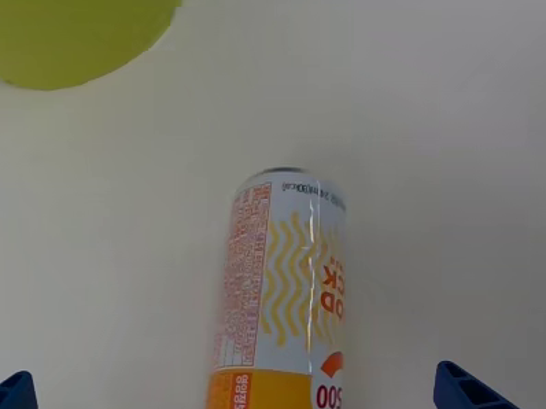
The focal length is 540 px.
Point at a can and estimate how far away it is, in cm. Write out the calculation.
Location: (280, 343)
Opposite edges: (214, 343), (341, 348)
Size in the image = sqrt((341 - 214)^2 + (348 - 343)^2) = 127 px
Physical size ≈ 4.9 cm
Distance = focal length * physical size / size in the image = 540 * 4.9 / 127 = 20.8 cm
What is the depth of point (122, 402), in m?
0.244
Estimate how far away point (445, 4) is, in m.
0.325
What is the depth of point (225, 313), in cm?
21.2
